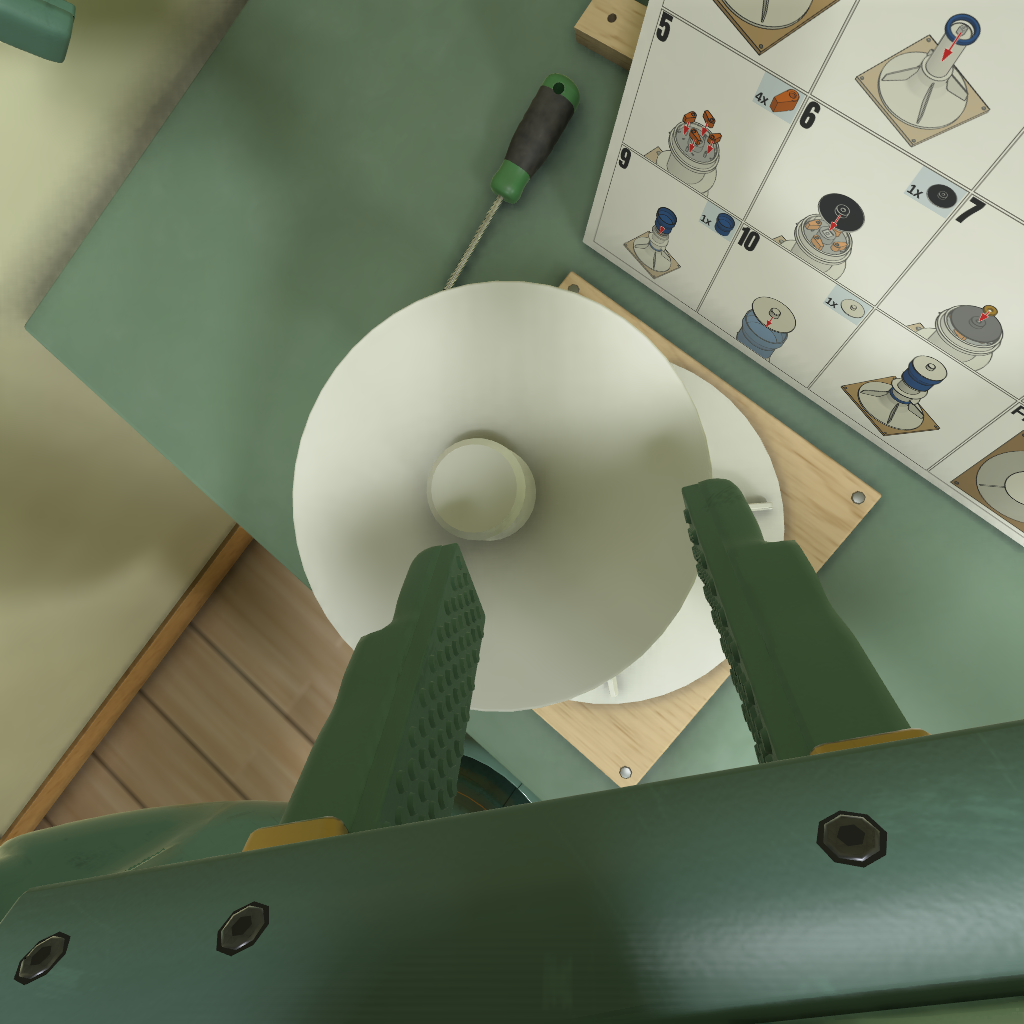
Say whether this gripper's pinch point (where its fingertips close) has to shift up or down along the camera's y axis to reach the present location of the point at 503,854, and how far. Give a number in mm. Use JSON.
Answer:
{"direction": "down", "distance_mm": 20}

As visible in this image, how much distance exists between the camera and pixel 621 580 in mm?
204

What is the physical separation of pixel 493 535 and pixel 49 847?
309mm

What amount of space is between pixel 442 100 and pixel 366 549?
0.538 meters

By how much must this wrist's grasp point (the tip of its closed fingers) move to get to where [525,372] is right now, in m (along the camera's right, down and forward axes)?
(-0.010, -0.050, 0.061)

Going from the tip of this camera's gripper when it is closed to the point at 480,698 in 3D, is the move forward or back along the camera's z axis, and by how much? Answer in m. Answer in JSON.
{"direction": "forward", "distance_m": 0.059}

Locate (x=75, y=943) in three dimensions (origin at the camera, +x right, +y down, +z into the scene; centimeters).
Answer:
(-4.0, 4.0, 6.7)

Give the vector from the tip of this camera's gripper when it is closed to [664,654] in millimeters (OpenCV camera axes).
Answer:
(97, 95, 376)

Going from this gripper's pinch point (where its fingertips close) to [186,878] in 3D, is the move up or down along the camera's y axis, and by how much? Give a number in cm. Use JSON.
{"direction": "down", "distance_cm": 2.6}

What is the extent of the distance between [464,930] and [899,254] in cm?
47.1

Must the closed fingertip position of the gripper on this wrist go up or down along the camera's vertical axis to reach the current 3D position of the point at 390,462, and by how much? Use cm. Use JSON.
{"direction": "up", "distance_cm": 2.4}

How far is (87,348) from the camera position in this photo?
680 mm

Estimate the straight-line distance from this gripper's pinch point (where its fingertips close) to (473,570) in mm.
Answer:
67

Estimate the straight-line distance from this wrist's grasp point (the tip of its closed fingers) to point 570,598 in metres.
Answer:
0.058

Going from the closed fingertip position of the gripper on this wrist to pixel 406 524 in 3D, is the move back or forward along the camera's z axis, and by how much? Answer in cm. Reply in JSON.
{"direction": "forward", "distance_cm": 6.7}

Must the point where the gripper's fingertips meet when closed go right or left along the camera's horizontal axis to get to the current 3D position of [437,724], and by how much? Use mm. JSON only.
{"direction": "left", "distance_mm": 26}

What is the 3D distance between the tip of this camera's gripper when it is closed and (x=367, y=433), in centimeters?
9.8

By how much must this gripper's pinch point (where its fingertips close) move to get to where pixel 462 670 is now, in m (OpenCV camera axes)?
(-0.023, 0.020, -0.019)

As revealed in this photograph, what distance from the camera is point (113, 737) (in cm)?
145.2

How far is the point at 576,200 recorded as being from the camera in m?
0.589
